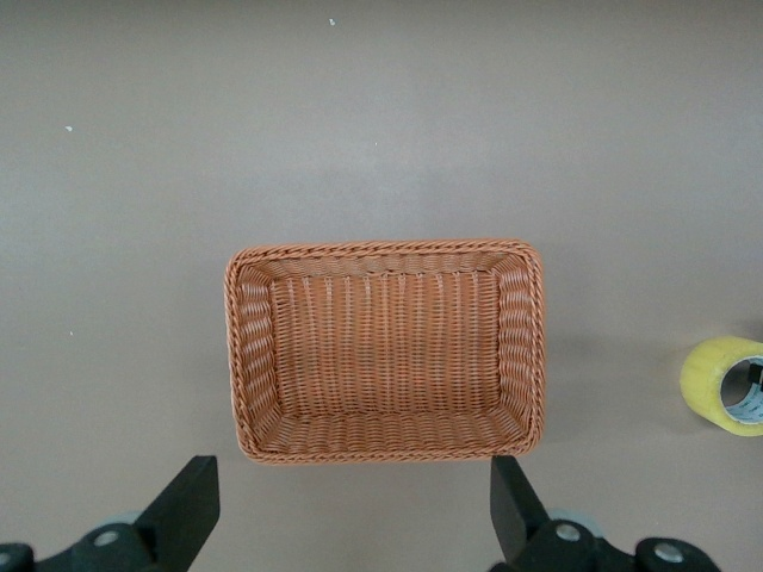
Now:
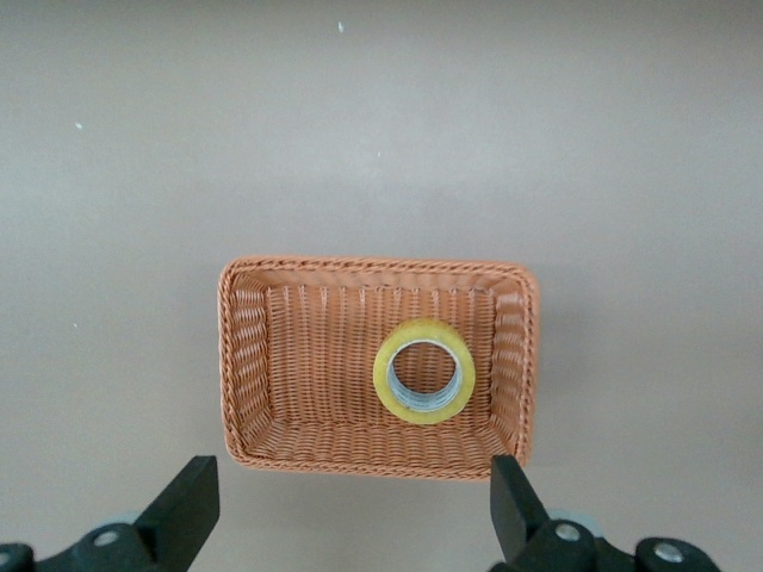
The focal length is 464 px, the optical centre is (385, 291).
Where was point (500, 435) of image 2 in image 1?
[511, 413]
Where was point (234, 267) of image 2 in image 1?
[239, 259]
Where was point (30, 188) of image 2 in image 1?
[19, 194]
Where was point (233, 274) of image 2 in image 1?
[238, 266]
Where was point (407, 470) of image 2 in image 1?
[423, 453]
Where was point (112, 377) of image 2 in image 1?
[113, 384]
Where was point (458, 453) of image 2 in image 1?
[472, 433]
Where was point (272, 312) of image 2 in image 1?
[277, 306]
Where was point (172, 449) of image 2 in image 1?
[178, 455]
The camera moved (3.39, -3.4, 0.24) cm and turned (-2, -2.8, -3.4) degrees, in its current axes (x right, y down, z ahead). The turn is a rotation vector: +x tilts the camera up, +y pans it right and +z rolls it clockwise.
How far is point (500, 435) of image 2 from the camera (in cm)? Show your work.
In image 1: (511, 413)
Lens distortion: small
Corrected for the turn = (511, 413) rotated by (2, 2.8, 3.4) degrees = (527, 405)
Disparity in y = 405 − 435 = -30 px
Pixels from centre = 405 − 291 = 114 px
Depth = (focal length × move down − pixels from centre × move ahead) / disparity = (464 × (-3.4) − 114 × 0.24) / (-30) = (-1577.6 − 27.36) / (-30) = -1604.96 / (-30) = 53.5 cm
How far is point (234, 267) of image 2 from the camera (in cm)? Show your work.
In image 1: (239, 259)
Lens distortion: small
Corrected for the turn = (239, 259) rotated by (2, 2.8, 3.4) degrees = (266, 235)
Disparity in x = 266 − 234 = 32 px
Pixels from centre = 266 − 385 = -119 px
Depth = (focal length × move right − pixels from centre × move ahead) / disparity = (464 × 3.39 − (-119) × 0.24) / 32 = (1572.96 − (-28.56)) / 32 = 1601.52 / 32 = 50.0 cm
